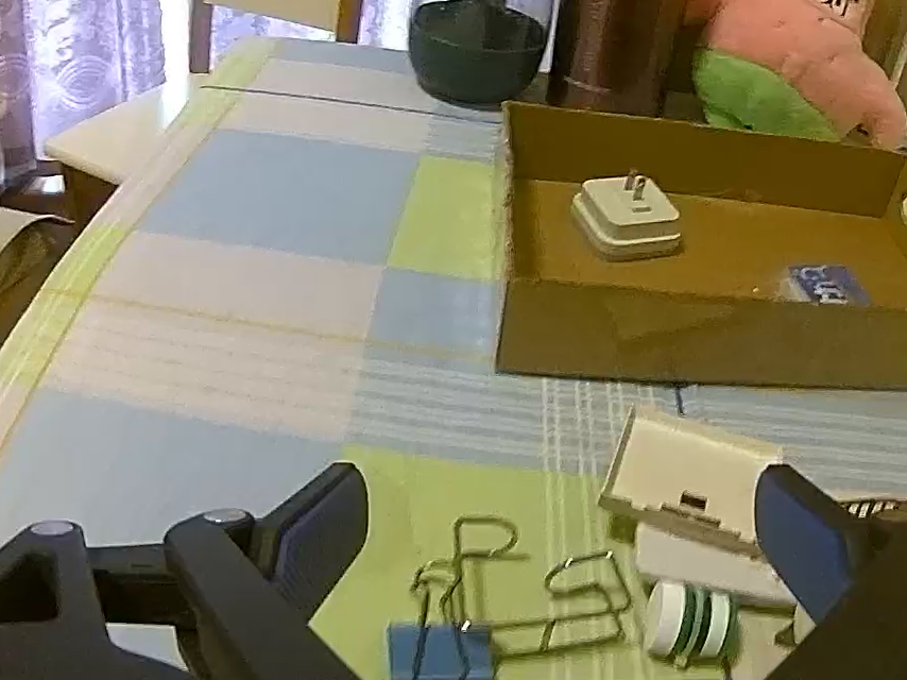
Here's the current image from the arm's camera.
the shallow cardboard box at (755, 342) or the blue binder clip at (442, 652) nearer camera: blue binder clip
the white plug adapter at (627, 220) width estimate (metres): 0.068
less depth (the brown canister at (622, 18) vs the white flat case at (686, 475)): white flat case
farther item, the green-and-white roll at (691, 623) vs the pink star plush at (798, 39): pink star plush
